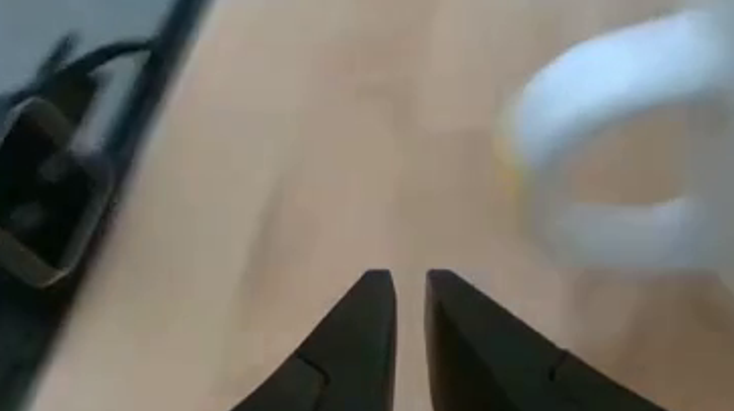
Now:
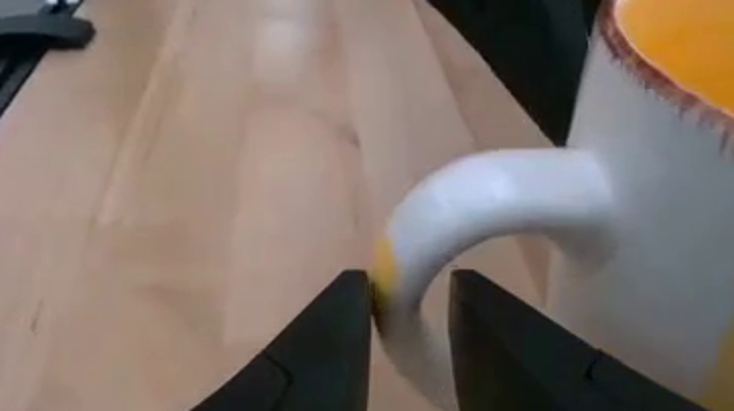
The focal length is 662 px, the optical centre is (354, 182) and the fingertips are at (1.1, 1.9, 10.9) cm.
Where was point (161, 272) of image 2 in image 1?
[377, 69]
